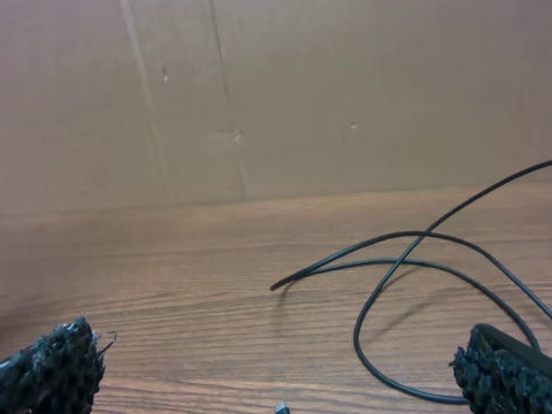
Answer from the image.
I'm trying to figure out if point (160, 189) or point (166, 27) is closer to the camera. Which?
point (166, 27)
I want the one farther from the camera, point (413, 307) or point (292, 41).
point (292, 41)
Relative to the camera, is point (153, 113) farther off than point (496, 308)? Yes or no?
Yes.
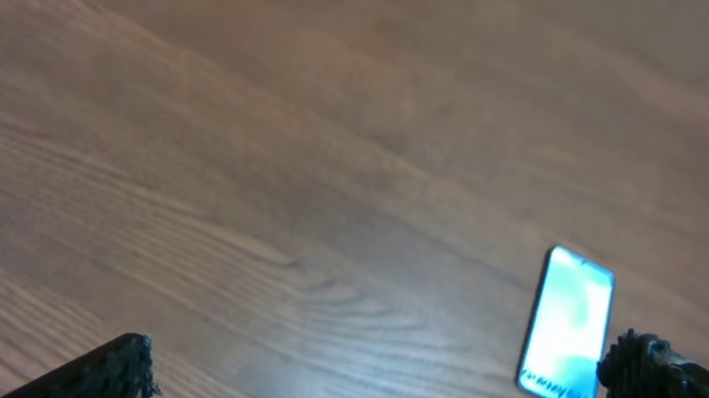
I'm trying to figure out if point (226, 319) or point (445, 4) is closer to the camera. Which?
point (226, 319)
I want the one farther from the camera, point (4, 169) or point (353, 98).
point (353, 98)
Relative to the camera, is point (658, 125) farther off than point (473, 249)? Yes or no?
Yes.
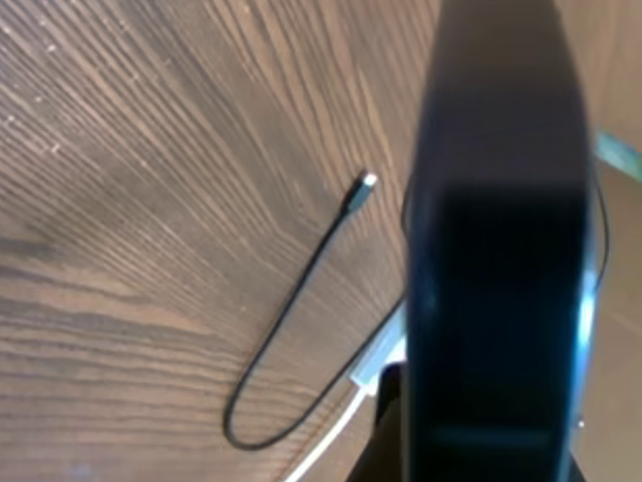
I'm trying to figure out if point (98, 138) or point (269, 285) is closer to the camera. Which?
point (98, 138)
